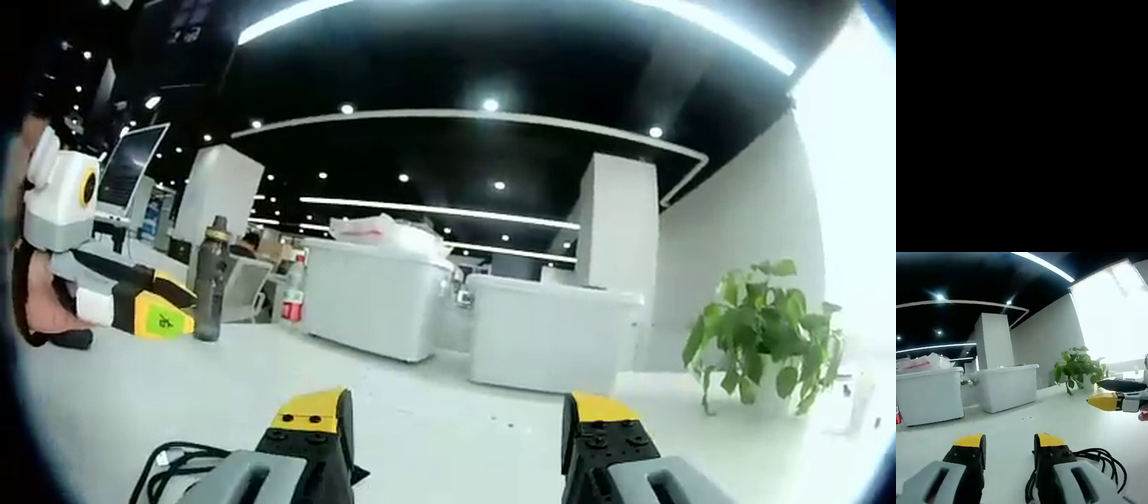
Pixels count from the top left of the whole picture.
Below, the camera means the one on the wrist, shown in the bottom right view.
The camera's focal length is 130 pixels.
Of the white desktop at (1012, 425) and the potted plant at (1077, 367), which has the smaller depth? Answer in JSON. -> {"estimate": "white desktop"}
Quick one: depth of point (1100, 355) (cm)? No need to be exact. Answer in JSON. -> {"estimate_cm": 198}
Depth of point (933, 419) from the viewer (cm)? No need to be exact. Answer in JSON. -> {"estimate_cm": 49}
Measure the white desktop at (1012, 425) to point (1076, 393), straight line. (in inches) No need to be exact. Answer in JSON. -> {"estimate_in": 21}
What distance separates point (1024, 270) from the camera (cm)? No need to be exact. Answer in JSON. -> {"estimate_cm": 176}
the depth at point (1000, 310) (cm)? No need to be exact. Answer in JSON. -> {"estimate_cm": 303}
